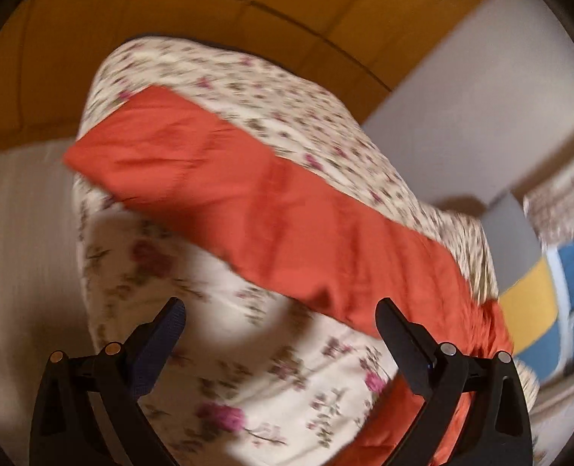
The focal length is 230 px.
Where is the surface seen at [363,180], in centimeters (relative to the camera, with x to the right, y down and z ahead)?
(12.4, -8.5, 35.9)

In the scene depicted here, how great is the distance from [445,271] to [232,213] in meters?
0.275

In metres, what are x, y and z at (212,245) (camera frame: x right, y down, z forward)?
(-0.045, 0.008, 0.136)

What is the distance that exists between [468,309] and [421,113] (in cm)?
141.3

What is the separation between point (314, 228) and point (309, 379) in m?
0.109

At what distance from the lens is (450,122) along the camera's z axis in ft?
3.481

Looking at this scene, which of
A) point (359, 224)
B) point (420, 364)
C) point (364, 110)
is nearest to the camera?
point (420, 364)

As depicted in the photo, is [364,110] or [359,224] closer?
[359,224]

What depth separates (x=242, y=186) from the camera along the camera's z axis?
155mm

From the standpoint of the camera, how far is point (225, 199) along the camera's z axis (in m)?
0.143

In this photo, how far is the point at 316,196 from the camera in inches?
8.05

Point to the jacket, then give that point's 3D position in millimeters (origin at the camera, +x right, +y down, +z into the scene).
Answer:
[243,206], at (-28, -17, 147)

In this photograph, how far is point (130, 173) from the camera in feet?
0.386

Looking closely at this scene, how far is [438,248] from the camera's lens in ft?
0.915

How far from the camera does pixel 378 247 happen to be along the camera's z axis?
0.209 meters

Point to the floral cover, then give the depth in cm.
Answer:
(243, 379), 11.0 cm

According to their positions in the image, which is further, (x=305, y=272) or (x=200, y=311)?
(x=305, y=272)

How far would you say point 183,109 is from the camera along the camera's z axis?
15.7cm

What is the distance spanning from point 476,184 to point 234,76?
138.6 cm
